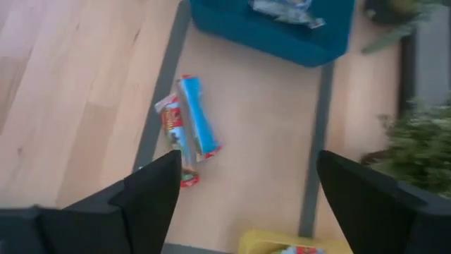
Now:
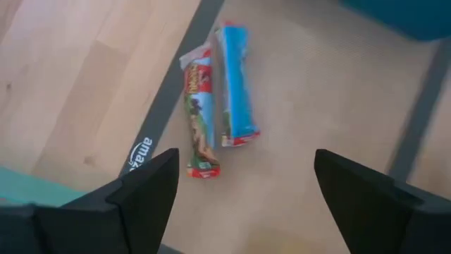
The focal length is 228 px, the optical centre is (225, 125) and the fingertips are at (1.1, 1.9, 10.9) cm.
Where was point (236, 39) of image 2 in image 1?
[193, 85]
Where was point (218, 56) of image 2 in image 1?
[183, 99]
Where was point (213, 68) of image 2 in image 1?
[181, 108]
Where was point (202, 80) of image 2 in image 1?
[175, 118]
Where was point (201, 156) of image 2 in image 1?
[185, 171]
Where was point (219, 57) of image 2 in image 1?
[183, 100]
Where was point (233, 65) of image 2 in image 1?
[194, 104]
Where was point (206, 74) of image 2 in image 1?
[178, 113]
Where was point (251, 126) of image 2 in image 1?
[214, 144]
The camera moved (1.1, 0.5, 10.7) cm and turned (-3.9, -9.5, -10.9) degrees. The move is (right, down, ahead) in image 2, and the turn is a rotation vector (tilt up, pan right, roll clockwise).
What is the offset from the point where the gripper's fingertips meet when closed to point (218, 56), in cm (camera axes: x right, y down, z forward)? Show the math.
In image 1: (183, 99)
Lens distortion: small
With the camera's turn undone = (183, 99) rotated by (3.9, 9.5, 10.9) degrees = (228, 80)
Disparity in y = 80 - 56 = 24 px
Pixels from centre = 80 - 125 = -45 px
Depth = (focal length * move down - pixels from centre * move ahead) / disparity = (228 * 0.5 - (-45) * 10.7) / 24 = (114 - (-481.5)) / 24 = 595.5 / 24 = 24.8 cm
Right of the camera = (x - centre x) * depth / focal length = (218 - 225) * 24.8 / 228 = -0.8 cm
Down from the camera = (y - centre y) * depth / focal length = (56 - 125) * 24.8 / 228 = -7.5 cm
Offset = (right, down, depth) - fingertips = (-0.8, -7.5, 24.8) - (1.1, 1.9, 10.9) = (-1.9, -9.4, 13.9) cm
Between the fingers? no
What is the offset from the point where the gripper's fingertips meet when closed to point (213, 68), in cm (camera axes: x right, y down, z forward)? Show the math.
In image 1: (181, 108)
Lens distortion: small
With the camera's turn undone = (181, 108) rotated by (3.9, 9.5, 10.9) degrees = (224, 88)
Disparity in y = 88 - 68 = 20 px
Pixels from centre = 88 - 125 = -37 px
Depth = (focal length * move down - pixels from centre * move ahead) / disparity = (228 * 0.5 - (-37) * 10.7) / 20 = (114 - (-395.9)) / 20 = 509.9 / 20 = 25.5 cm
Right of the camera = (x - centre x) * depth / focal length = (213 - 225) * 25.5 / 228 = -1.3 cm
Down from the camera = (y - centre y) * depth / focal length = (68 - 125) * 25.5 / 228 = -6.4 cm
Offset = (right, down, depth) - fingertips = (-1.3, -6.4, 25.5) - (1.1, 1.9, 10.9) = (-2.4, -8.3, 14.6) cm
Between the fingers? no
